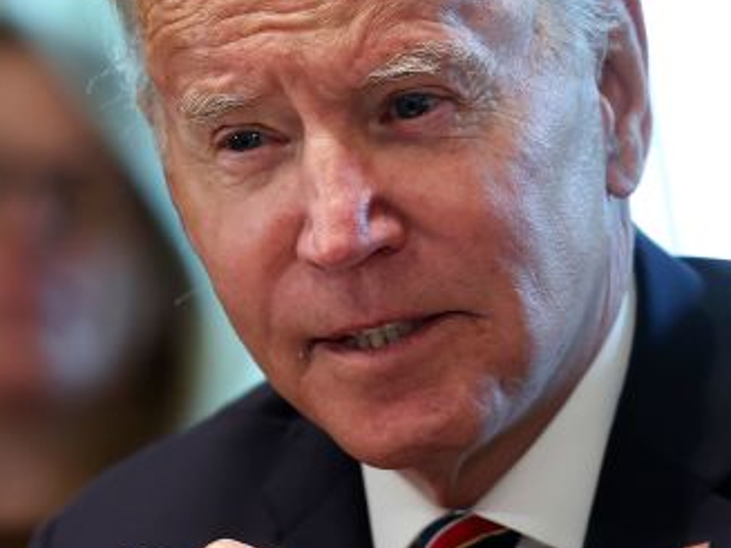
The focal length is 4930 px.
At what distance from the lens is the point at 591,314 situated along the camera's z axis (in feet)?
12.8

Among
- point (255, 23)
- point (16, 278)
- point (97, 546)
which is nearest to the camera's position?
point (255, 23)

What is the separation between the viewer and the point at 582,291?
372 cm

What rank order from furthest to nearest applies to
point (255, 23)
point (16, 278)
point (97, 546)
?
point (16, 278)
point (97, 546)
point (255, 23)

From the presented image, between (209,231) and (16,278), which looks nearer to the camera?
(209,231)

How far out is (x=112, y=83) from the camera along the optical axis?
793 centimetres

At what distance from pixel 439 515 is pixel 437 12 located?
626 mm

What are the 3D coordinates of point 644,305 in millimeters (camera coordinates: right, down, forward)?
(232, 26, 4087)

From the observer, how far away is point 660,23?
909cm

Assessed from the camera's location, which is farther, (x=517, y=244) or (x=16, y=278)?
(x=16, y=278)

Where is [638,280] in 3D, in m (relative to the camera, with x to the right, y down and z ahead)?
(0.23, 0.01, 4.17)

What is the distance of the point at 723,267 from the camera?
433 centimetres

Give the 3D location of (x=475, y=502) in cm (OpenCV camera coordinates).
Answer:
(9, 19, 401)

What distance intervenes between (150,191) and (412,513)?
364cm

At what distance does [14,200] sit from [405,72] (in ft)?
13.2

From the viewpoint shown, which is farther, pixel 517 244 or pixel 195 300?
pixel 195 300

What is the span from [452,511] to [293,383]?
13.7 inches

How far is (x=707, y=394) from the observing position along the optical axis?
395 centimetres

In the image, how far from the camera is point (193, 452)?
4.35m

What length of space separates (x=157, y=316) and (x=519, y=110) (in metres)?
4.03

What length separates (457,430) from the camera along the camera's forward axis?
142 inches

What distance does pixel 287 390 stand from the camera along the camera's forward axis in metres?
3.73

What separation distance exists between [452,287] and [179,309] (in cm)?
400
